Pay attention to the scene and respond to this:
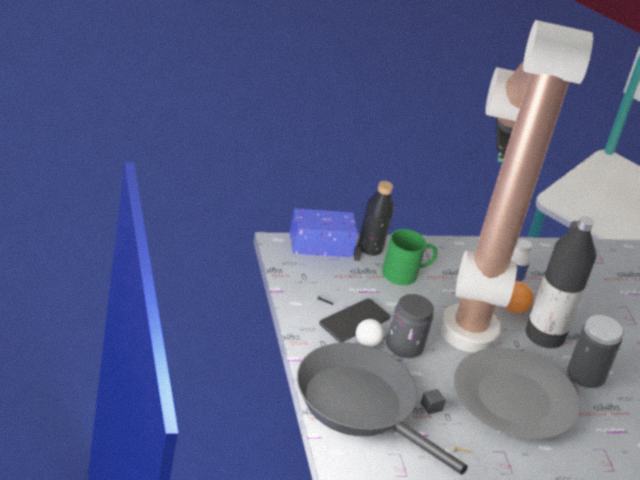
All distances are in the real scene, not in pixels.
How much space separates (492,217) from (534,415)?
15.99 inches

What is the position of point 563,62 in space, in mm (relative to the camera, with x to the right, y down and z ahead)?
(439, -320, 2640)

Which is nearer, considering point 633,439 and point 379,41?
point 633,439

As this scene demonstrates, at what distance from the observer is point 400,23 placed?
5728 millimetres

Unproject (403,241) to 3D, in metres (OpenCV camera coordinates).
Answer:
(0.183, 0.003, 3.200)

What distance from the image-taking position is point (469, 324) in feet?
9.940

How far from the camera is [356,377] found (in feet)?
9.564

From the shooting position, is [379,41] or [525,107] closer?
[525,107]

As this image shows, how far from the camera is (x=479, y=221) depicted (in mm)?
4773

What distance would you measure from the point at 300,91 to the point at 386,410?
2510 mm

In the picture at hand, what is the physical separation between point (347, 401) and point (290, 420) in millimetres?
1066

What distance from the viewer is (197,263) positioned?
171.19 inches

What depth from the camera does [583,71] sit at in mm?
2644

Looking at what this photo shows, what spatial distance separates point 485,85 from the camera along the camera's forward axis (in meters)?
5.468

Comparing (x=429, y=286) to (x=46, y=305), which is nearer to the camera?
(x=429, y=286)

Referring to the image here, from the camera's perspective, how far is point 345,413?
9.281 ft

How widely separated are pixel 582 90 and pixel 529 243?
249.2 centimetres
